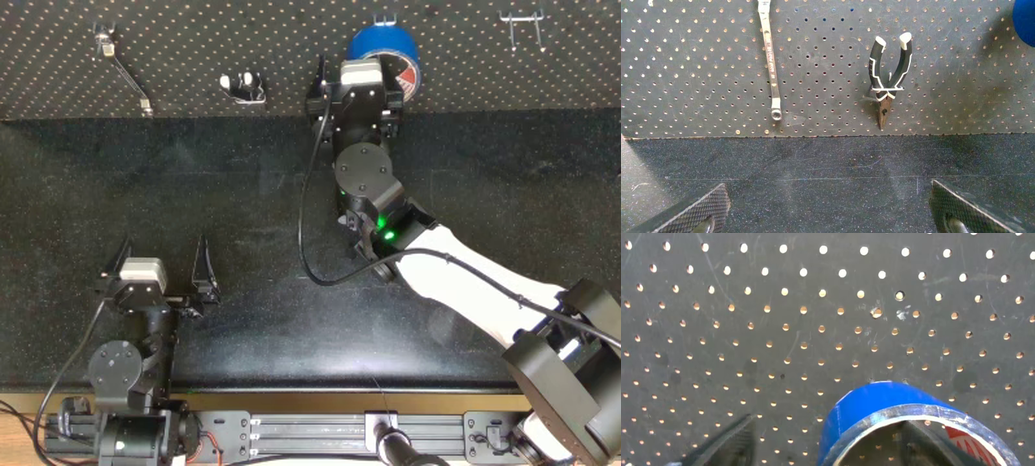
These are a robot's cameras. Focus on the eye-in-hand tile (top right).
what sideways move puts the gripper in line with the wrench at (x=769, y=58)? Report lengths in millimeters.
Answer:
The lateral move that lines the hand up with the wrench at (x=769, y=58) is 96 mm left.
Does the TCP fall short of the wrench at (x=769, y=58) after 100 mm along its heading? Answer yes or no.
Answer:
yes
